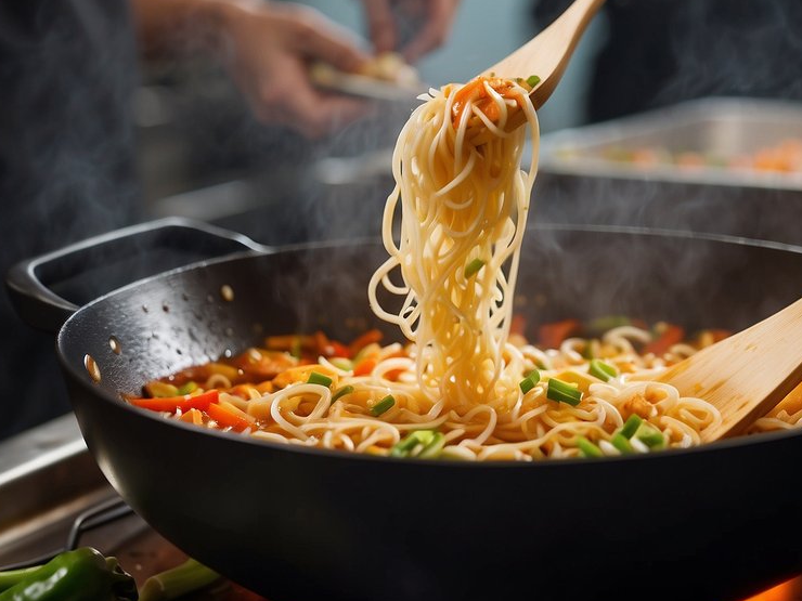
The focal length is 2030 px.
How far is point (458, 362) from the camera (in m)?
0.901
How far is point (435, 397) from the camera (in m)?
0.885
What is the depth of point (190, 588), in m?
0.800
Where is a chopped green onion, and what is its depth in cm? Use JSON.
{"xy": [175, 583], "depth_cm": 79.6}
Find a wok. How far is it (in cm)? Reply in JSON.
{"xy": [568, 505], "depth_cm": 68.0}
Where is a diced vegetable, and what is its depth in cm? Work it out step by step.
Location: (178, 402)
Opposite edges: (130, 403), (220, 397)
Apparent span = sqrt((220 - 130)^2 + (403 - 397)^2) = 90 px
Physical span ≈ 3.8 cm
Depth = focal length * physical span / apparent span = 2030 * 3.8 / 90 = 85.7 cm
